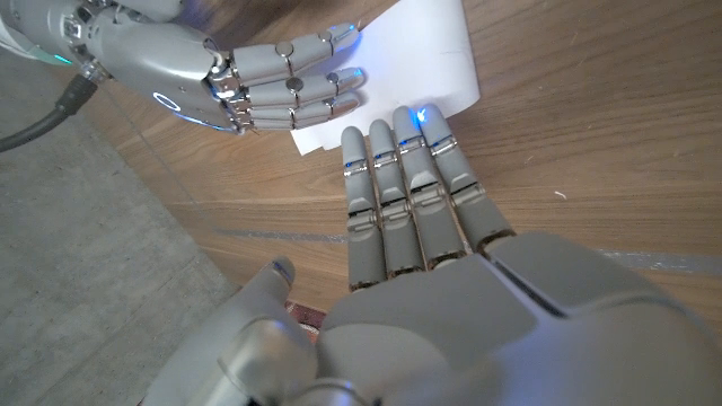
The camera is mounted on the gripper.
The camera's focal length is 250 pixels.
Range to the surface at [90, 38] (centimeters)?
18.2 centimeters

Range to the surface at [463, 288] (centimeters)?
6.6 centimeters

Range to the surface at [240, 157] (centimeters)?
41.6 centimeters

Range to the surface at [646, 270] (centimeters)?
22.1 centimeters

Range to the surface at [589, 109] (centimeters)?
17.8 centimeters

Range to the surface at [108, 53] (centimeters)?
17.9 centimeters

